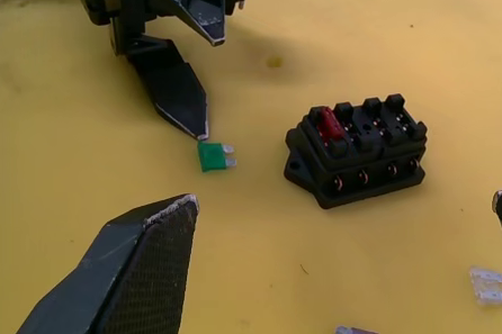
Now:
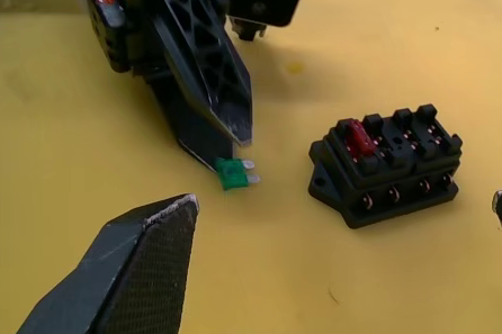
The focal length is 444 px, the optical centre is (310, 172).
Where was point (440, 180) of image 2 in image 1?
[407, 164]
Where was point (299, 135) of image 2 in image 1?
[276, 123]
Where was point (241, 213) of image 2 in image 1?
[219, 194]
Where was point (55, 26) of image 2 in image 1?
[43, 19]
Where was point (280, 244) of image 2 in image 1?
[256, 222]
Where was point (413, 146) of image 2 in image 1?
[381, 132]
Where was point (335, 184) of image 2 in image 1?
[309, 168]
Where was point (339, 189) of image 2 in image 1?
[311, 172]
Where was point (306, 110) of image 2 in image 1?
[284, 101]
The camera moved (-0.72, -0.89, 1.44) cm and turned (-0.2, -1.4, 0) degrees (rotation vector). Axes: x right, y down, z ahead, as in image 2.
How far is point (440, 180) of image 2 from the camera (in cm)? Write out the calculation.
In image 1: (407, 164)
Lens distortion: small
Corrected for the turn = (407, 164) rotated by (0.2, 1.4, 0) degrees = (418, 162)
Parallax in x = 418 - 440 = -22 px
Pixels from centre = 418 - 310 = 108 px
Depth = (focal length * move right - pixels from centre * move ahead) / parallax = (444 * (-0.72) - 108 * 1.44) / (-22) = (-319.68 - 155.52) / (-22) = -475.2 / (-22) = 21.6 cm
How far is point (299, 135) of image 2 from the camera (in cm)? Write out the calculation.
In image 1: (276, 123)
Lens distortion: small
Corrected for the turn = (276, 123) rotated by (0.2, 1.4, 0) degrees = (287, 122)
Parallax in y = 122 - 135 = -13 px
Pixels from centre = 122 - 172 = -50 px
Depth = (focal length * move down - pixels from centre * move ahead) / parallax = (444 * (-0.89) - (-50) * 1.44) / (-13) = (-395.16 - (-72)) / (-13) = -323.16 / (-13) = 24.9 cm
